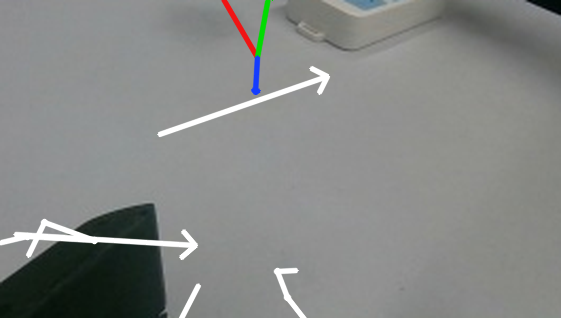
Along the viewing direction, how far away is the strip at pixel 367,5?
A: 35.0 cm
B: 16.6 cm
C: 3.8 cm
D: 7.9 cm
A
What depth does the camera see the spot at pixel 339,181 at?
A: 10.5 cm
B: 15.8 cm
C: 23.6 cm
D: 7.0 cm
C
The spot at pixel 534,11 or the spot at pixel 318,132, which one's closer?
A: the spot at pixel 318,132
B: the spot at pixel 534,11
A
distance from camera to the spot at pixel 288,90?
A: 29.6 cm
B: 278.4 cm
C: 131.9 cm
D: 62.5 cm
A
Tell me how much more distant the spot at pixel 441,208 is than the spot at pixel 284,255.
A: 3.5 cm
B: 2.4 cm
A
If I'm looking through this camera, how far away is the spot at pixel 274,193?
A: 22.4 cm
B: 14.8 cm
A
